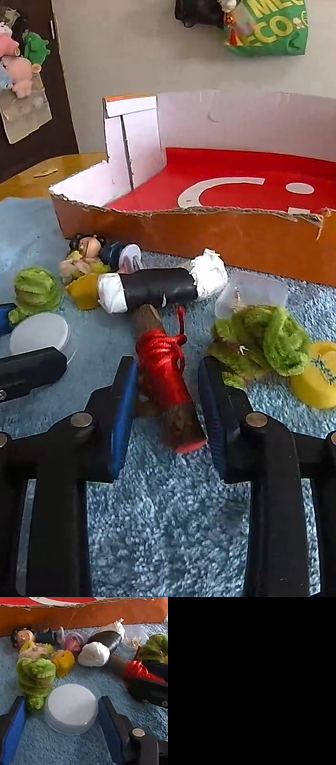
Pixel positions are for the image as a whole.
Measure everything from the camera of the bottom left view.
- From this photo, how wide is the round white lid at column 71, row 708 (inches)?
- about 1.4 inches
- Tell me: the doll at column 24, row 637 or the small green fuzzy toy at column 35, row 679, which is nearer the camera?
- the small green fuzzy toy
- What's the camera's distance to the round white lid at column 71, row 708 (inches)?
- about 4.4 inches
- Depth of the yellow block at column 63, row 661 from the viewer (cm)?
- about 13.8 centimeters
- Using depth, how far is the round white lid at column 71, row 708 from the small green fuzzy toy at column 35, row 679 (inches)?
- about 1.3 inches
